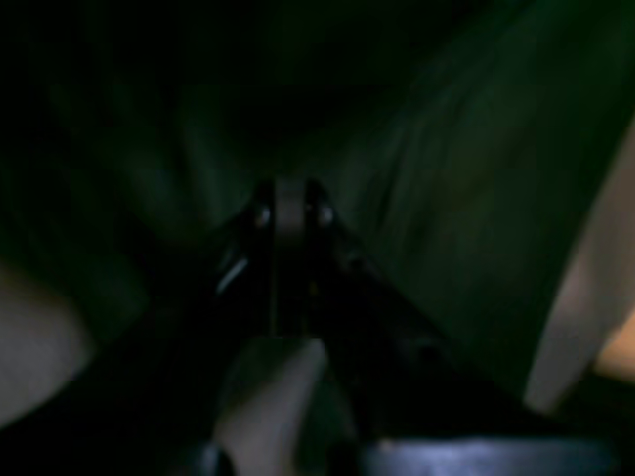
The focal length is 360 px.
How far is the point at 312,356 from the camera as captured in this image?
0.151 meters

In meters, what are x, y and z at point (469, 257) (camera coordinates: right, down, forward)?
(0.066, 0.009, 0.163)

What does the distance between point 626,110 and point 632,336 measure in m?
0.103

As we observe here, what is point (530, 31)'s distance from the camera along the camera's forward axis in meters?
0.165

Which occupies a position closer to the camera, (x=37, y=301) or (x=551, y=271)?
(x=37, y=301)

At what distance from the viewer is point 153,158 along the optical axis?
0.142m

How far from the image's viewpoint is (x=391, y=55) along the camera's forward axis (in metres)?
0.155

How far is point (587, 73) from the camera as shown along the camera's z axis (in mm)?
168

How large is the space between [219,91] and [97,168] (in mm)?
59

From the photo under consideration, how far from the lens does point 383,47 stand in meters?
0.154

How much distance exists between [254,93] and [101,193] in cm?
7.5

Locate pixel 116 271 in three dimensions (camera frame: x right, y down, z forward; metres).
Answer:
(-0.082, 0.014, 0.141)

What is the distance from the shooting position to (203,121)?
5.71 inches

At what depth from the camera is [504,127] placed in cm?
16.3

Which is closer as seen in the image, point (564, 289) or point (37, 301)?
point (37, 301)

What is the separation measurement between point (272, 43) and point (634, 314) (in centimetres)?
20.3

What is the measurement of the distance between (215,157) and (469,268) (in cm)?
11.9

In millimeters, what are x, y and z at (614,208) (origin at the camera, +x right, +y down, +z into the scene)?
(133, -13, 171)

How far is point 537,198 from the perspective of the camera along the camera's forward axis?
166 millimetres

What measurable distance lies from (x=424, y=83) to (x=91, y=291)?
0.163 meters
